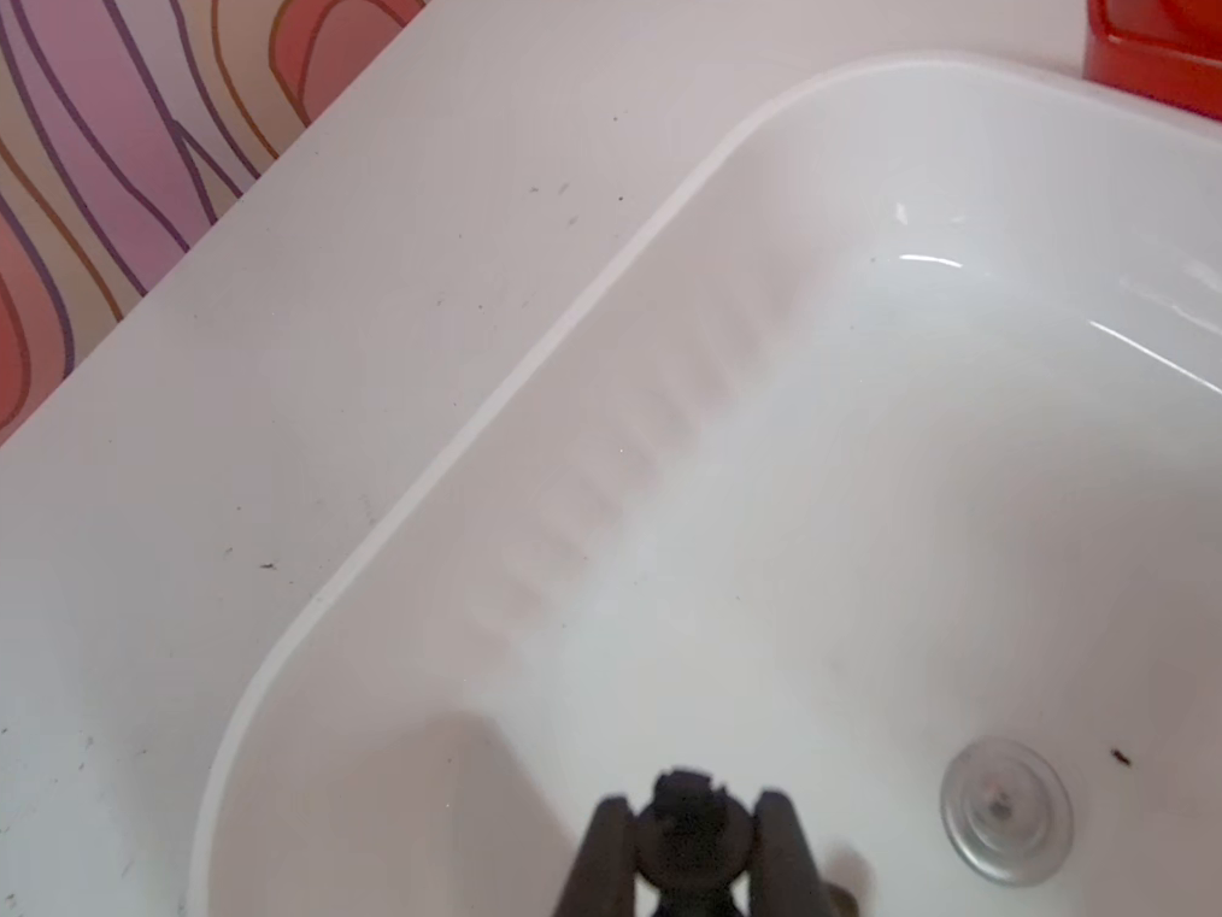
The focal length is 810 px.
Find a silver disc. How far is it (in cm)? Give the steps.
Position in the image: (1006, 809)
Endpoints: (955, 851), (1057, 774)
Size in the image = √((1057 - 955)² + (851 - 774)²) = 128 px
Actual size ≈ 2.7 cm
Distance = focal length · actual size / size in the image = 810 · 2.7 / 128 = 17.1 cm
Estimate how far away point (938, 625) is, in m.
0.20
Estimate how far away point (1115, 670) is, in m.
0.18
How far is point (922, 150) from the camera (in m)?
0.22
